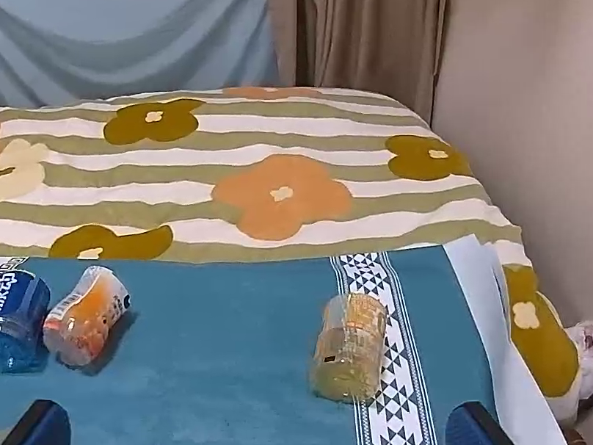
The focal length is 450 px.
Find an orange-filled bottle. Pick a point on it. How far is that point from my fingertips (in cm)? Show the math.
Where the fingertips would meet: at (257, 403), depth ≈ 12.9 cm
Orange-filled bottle: at (78, 325), depth ≈ 37.8 cm
Forward = object depth - fingertip depth = 37.8 - 12.9 = 24.9 cm
Right of the fingertips ≈ -15.5 cm
Down from the fingertips ≈ 0.5 cm
Straight-line distance = √(forward² + right² + down²) = √(24.9² + (-15.5)² + 0.5²) = 29.3 cm
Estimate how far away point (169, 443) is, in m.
0.352
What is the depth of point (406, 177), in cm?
93.6
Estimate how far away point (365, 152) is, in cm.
102.7
